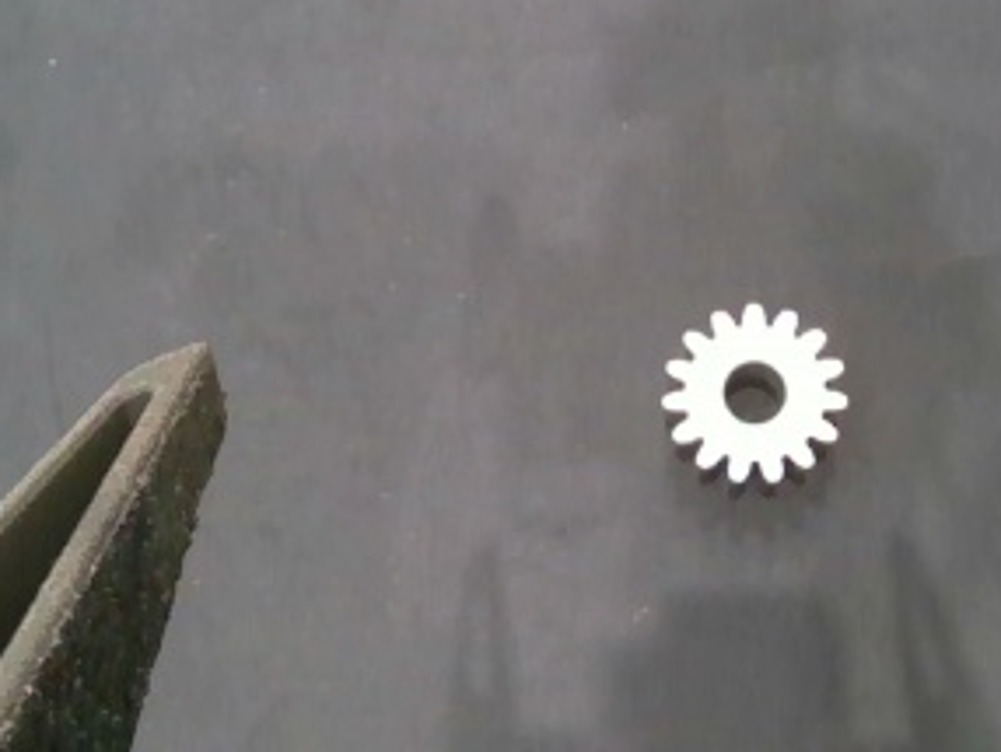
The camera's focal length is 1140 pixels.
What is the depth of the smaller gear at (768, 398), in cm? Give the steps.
Real size: about 3.8 cm
Endpoints: (677, 380), (839, 412)
Size in pixels = sqrt((839 - 677)^2 + (412 - 380)^2) = 165 px
Depth = focal length * real size / size in pixels = 1140 * 3.8 / 165 = 26.3 cm
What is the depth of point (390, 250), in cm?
30.7
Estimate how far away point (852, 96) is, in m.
0.300
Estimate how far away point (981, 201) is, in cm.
29.2
